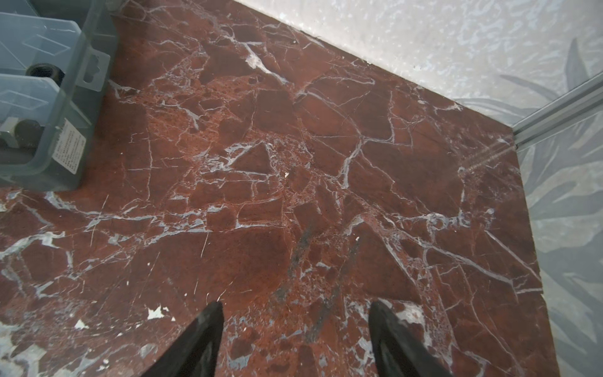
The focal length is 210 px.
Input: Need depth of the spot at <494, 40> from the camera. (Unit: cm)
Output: Approx. 31.2 cm.
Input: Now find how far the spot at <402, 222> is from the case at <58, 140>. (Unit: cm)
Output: Approx. 33.2 cm.
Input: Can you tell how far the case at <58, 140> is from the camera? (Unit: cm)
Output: Approx. 16.4 cm.
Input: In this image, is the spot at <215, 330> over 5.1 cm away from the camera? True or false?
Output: True.
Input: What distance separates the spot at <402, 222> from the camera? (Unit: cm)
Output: Approx. 25.4 cm.
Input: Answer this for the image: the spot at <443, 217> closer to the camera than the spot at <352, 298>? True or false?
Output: False.
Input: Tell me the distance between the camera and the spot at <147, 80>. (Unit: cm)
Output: Approx. 25.0 cm.
